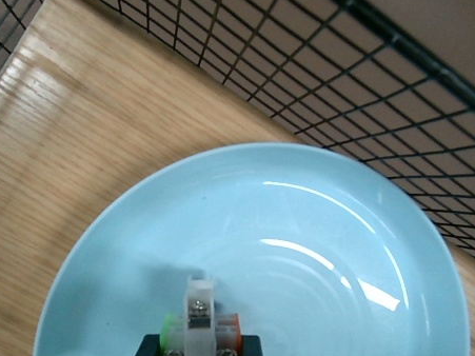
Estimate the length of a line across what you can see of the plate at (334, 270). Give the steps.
Physical span ~ 16.5 cm
Opposite edges: (67, 258), (466, 310)
Apparent span = sqrt((466 - 67)**2 + (310 - 258)**2) = 402 px
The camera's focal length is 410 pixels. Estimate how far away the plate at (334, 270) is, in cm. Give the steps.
Distance = focal length * physical span / apparent span = 410 * 16.5 / 402 = 16.8 cm
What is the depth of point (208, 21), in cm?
32.3
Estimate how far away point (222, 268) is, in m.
0.178
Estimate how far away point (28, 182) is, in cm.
16.2
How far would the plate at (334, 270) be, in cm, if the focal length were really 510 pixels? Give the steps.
Distance = focal length * physical span / apparent span = 510 * 16.5 / 402 = 20.9 cm
